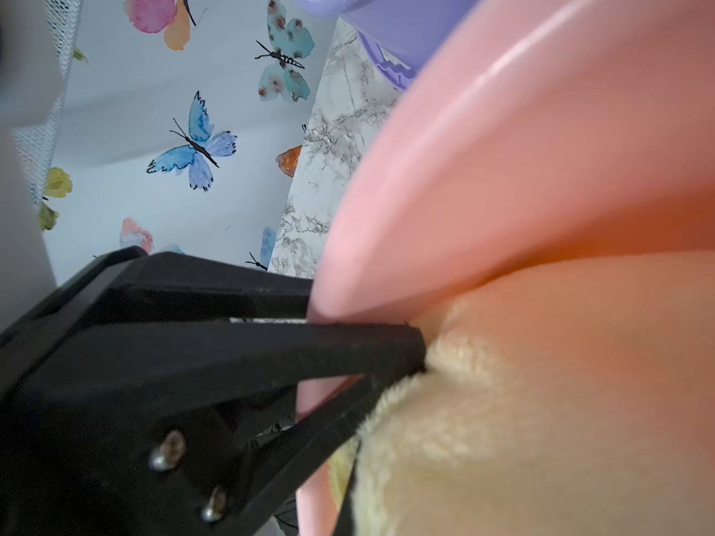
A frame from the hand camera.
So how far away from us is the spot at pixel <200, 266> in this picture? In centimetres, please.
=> About 10.2 cm.
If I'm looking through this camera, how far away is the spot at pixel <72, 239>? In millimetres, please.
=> About 514 mm.
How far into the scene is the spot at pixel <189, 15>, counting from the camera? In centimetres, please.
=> About 48.6 cm.
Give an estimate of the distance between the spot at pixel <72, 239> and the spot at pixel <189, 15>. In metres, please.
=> About 0.356 m.
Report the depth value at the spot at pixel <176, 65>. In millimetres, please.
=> About 501 mm.
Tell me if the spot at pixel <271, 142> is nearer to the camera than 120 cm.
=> Yes.
